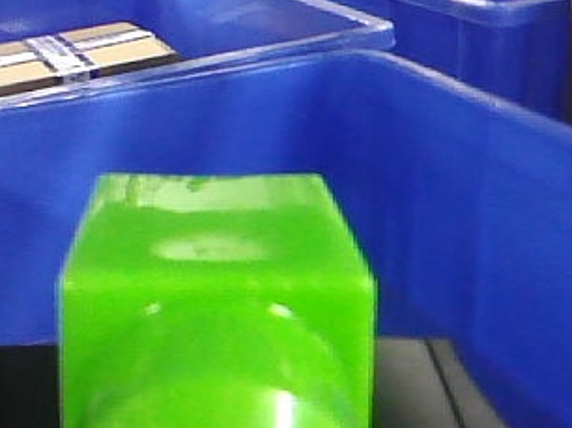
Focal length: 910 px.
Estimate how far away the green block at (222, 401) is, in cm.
8.8
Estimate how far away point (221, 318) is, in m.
0.086
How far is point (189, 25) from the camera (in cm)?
94.7
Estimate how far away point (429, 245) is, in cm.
57.4
